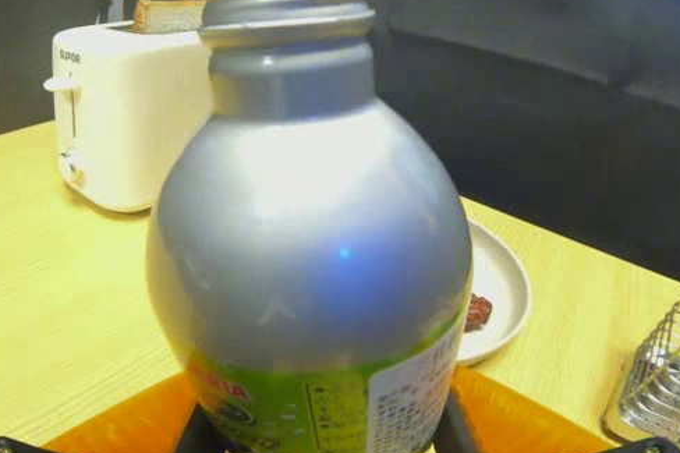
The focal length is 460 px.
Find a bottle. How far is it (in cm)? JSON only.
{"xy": [308, 248], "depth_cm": 6.6}
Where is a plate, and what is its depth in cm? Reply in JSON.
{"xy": [500, 279], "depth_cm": 32.3}
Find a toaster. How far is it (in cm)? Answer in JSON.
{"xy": [128, 84], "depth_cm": 32.9}
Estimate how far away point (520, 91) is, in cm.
50.6
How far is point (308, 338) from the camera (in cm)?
6.7
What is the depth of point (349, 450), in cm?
8.6
